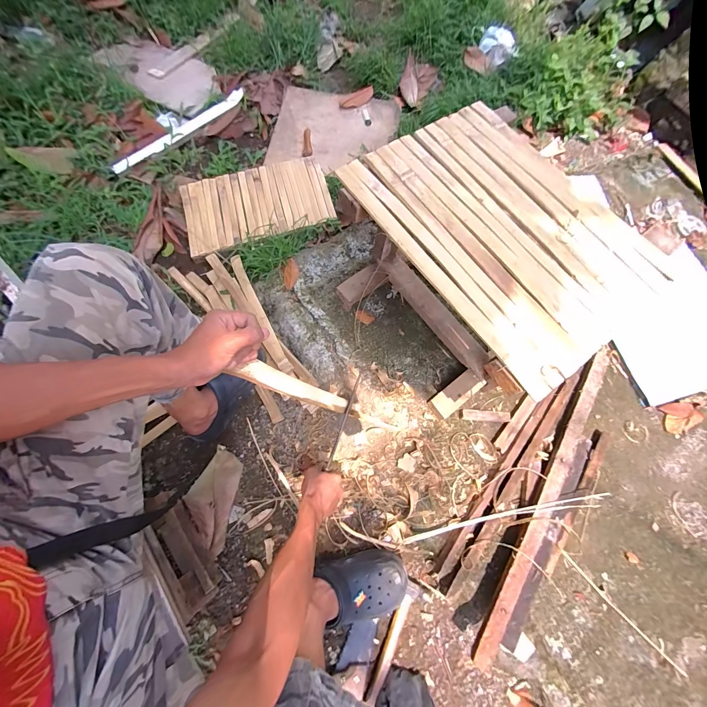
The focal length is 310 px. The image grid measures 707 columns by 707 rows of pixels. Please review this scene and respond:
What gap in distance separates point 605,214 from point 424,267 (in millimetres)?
346

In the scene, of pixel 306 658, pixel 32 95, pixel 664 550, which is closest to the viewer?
pixel 306 658

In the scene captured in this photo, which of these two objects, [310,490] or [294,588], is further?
[310,490]

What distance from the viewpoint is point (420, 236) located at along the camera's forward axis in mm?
514

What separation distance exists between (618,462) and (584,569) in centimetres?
27.3

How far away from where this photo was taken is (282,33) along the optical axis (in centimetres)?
122.6

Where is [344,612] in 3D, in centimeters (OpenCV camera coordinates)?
(-1.8, 50.5, 59.6)

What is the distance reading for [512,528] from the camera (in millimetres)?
667

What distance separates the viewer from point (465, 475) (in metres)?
0.74

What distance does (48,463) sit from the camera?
362mm

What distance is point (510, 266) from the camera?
50.9cm

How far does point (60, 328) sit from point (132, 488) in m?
0.24

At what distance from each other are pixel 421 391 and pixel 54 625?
0.72 metres

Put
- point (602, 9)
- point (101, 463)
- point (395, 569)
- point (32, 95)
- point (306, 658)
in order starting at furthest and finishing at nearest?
point (602, 9)
point (32, 95)
point (395, 569)
point (306, 658)
point (101, 463)

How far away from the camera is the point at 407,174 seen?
1.803ft

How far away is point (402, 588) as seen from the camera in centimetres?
62.4

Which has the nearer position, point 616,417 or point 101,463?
point 101,463

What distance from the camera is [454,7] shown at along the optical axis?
1.30 meters

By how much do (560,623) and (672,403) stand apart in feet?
2.03

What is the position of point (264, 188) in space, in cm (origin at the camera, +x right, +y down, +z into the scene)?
(-28.8, -53.4, 98.8)

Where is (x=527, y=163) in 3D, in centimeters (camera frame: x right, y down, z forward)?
(33.1, -36.1, 58.1)

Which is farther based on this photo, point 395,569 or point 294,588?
point 395,569

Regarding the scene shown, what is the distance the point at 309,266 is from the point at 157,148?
0.74m
